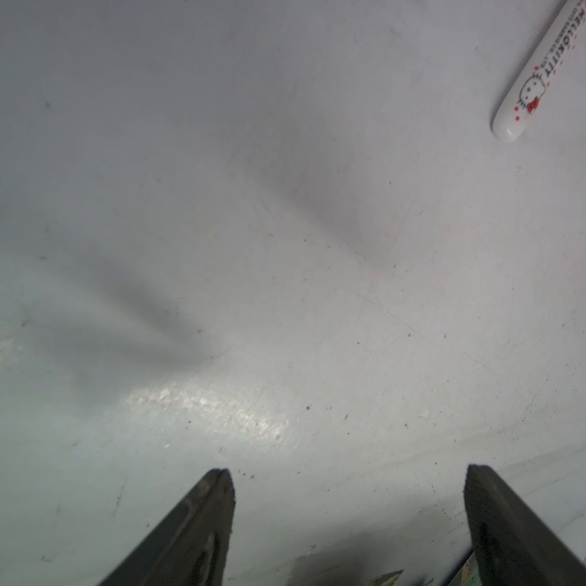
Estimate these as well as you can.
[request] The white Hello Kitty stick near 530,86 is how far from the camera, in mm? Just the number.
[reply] 151
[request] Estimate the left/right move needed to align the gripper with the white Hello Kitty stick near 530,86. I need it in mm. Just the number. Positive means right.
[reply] 87
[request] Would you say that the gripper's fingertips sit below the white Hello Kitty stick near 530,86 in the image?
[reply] yes
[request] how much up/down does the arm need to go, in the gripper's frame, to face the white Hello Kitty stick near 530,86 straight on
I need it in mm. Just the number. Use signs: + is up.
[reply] 100
